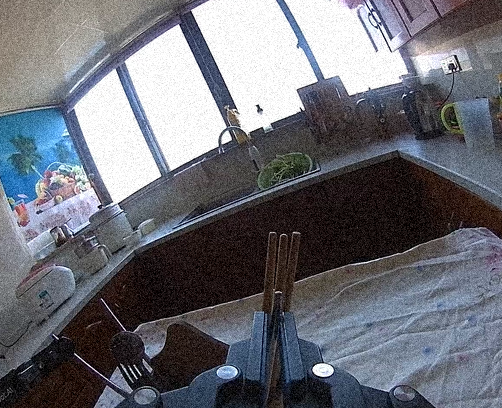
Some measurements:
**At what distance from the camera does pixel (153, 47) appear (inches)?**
70.4 inches

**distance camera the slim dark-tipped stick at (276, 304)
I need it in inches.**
4.9 inches

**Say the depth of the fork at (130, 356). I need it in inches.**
7.8 inches

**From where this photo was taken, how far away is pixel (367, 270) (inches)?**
15.8 inches

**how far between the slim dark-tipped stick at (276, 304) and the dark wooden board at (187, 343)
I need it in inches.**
4.0 inches

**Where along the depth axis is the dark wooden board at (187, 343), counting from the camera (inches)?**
7.1 inches

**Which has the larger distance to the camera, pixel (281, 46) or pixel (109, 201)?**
pixel (109, 201)

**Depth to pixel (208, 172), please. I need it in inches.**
69.6 inches

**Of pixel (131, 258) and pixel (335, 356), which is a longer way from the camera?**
pixel (131, 258)

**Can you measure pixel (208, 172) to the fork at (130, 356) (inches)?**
63.6 inches

